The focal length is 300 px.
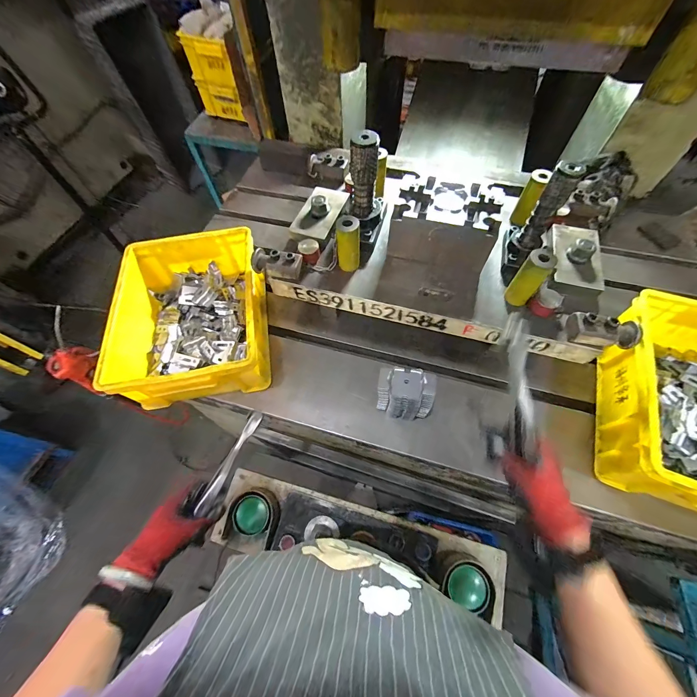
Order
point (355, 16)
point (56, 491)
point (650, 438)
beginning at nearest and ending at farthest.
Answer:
1. point (355, 16)
2. point (650, 438)
3. point (56, 491)

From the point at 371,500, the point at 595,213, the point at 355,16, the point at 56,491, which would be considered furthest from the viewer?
the point at 56,491

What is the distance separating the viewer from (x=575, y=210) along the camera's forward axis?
1.968ft

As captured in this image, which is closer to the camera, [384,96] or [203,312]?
[203,312]

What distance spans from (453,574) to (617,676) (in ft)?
0.911

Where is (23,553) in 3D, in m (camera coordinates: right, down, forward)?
(-1.426, 0.901, 1.330)

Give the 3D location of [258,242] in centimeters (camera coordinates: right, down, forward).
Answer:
(-25.4, -29.9, 85.1)

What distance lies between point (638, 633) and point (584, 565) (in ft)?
0.197

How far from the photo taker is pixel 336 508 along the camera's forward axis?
1.991 ft

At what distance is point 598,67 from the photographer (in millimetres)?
296

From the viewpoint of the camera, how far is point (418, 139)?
1.128 m

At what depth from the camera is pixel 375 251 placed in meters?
0.601

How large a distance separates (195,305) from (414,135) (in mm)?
1020

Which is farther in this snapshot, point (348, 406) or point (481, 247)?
point (348, 406)

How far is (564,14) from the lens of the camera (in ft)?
0.870

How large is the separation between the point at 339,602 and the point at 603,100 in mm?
1234

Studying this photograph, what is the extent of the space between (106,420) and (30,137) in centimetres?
144.0

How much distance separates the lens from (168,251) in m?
0.659

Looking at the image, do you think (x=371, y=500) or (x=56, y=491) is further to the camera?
(x=56, y=491)

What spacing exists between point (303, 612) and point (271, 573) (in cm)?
5.1

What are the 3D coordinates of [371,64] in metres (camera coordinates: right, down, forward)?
(0.110, -1.336, 1.428)

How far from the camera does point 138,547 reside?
1.378ft

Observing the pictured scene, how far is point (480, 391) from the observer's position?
57.2 cm
